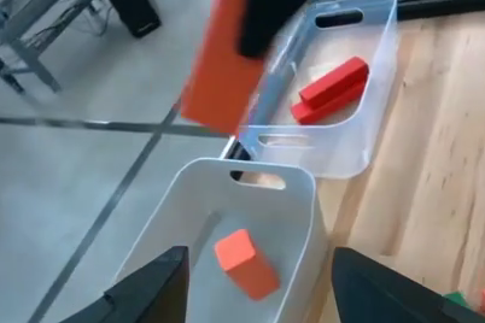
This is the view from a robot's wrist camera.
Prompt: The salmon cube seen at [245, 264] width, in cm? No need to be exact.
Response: Roughly 3 centimeters.

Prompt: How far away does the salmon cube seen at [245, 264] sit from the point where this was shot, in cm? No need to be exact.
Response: Roughly 30 centimeters.

